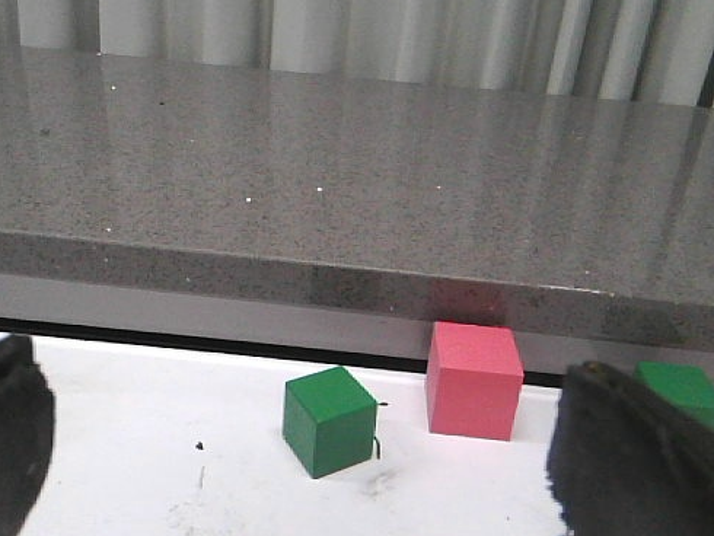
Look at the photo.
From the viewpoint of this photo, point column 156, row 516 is 45 cm away.
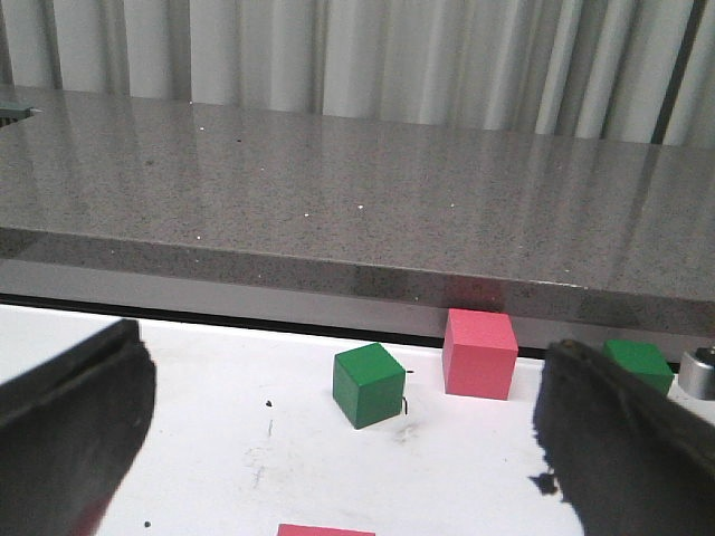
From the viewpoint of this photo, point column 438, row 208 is 71 cm away.
